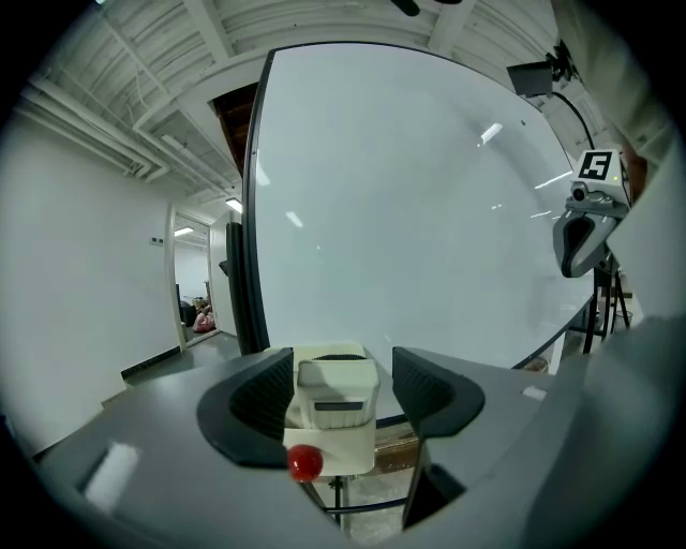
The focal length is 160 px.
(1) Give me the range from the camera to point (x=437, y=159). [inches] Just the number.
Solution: 8.1
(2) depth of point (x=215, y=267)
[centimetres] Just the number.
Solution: 239.1
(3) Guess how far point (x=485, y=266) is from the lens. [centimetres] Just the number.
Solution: 20.8
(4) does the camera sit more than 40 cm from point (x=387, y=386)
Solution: Nope.
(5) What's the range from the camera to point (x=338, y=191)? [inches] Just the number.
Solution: 8.0
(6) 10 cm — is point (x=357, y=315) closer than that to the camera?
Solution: Nope.
